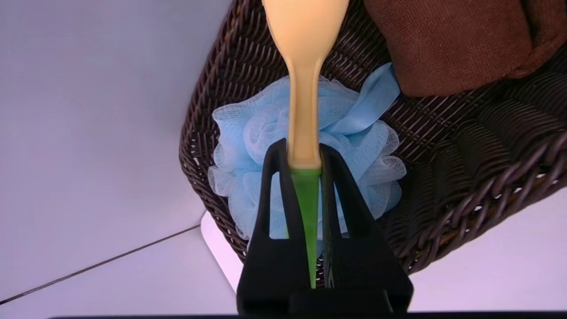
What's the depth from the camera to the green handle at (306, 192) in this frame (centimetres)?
12.0

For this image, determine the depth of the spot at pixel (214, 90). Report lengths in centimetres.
22.4

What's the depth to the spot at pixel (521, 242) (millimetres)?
200

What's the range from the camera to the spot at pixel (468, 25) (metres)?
0.137

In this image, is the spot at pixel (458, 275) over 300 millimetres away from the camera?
no

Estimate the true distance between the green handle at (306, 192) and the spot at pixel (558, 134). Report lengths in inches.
4.0

